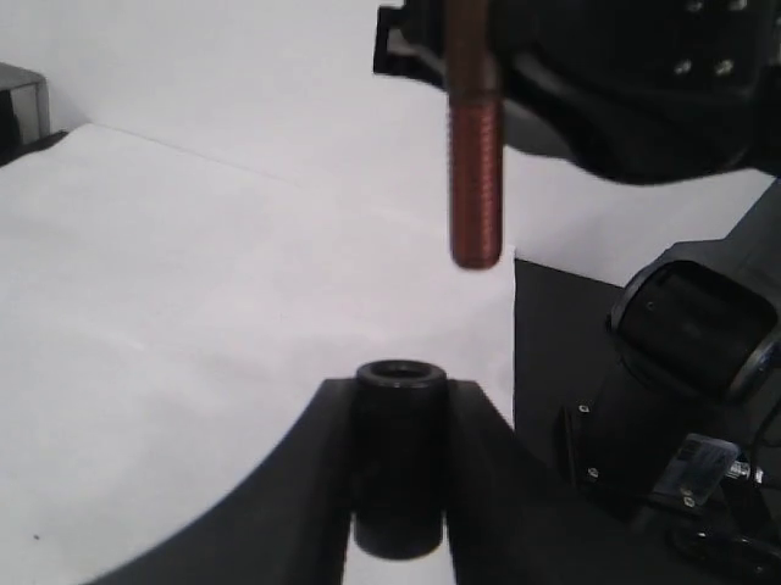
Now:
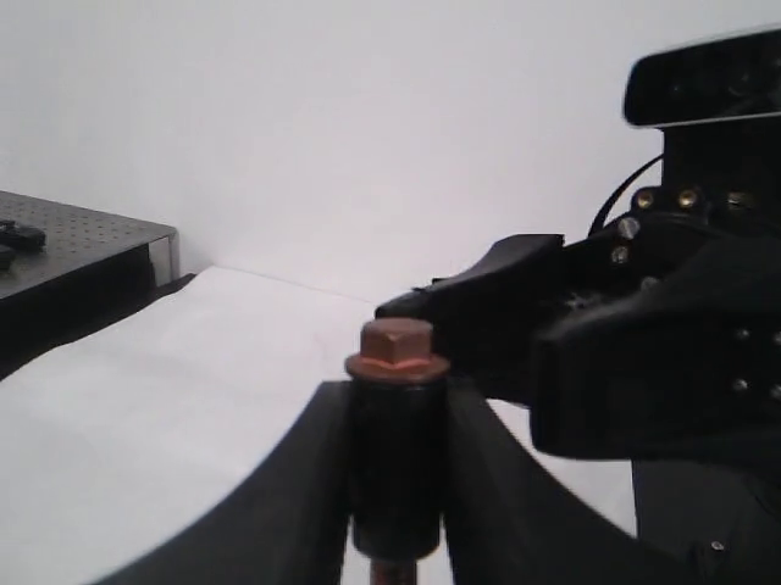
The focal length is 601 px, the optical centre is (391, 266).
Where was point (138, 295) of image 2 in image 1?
[4, 151]
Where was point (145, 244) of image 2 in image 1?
[6, 91]
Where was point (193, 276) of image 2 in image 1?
[65, 133]
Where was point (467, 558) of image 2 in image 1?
on the gripper
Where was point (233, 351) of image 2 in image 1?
[115, 218]
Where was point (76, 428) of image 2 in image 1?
out of view
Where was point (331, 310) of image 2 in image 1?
[226, 181]
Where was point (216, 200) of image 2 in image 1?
[92, 46]
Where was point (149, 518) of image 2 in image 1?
[19, 385]
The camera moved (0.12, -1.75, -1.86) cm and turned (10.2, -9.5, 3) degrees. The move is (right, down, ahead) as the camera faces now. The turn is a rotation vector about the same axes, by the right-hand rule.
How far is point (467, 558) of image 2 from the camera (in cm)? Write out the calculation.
Same point in image 1: it moves with the camera, so can't triangulate
Estimated depth ≈ 8.9 cm
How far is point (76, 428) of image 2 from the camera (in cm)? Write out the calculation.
Same point in image 1: out of view, so can't triangulate
Estimated depth ≈ 52.9 cm
